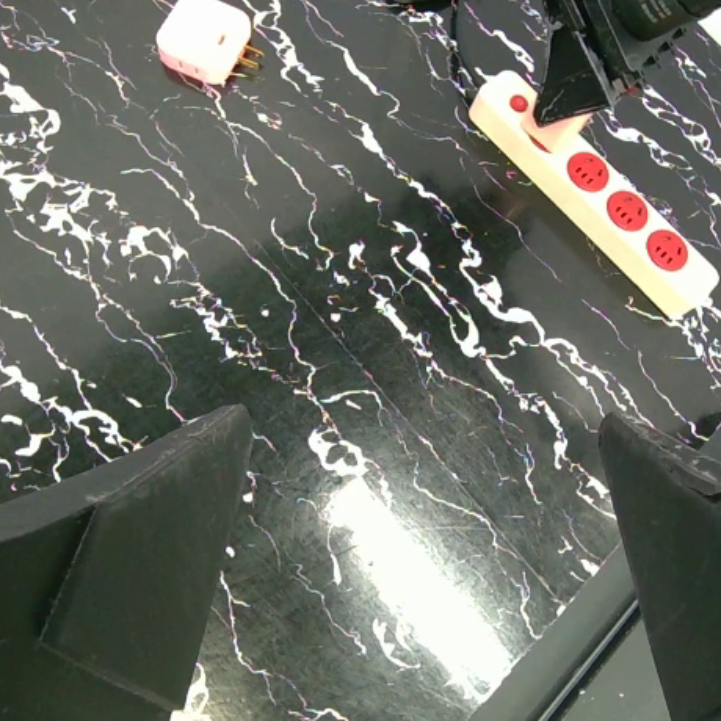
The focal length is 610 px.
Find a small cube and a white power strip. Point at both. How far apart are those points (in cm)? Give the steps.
Small cube: pixel (202, 38), depth ≈ 46.0 cm
White power strip: pixel (558, 160), depth ≈ 49.1 cm
Difference across the image ≈ 28.9 cm
Depth difference = 49.1 - 46.0 = 3.1 cm
Total distance = sqrt(difference across the image^2 + depth difference^2) = sqrt(28.9^2 + 3.1^2) = 29.1 cm
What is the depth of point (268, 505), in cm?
38.9
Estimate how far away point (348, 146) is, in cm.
48.2
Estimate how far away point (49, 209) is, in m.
0.412
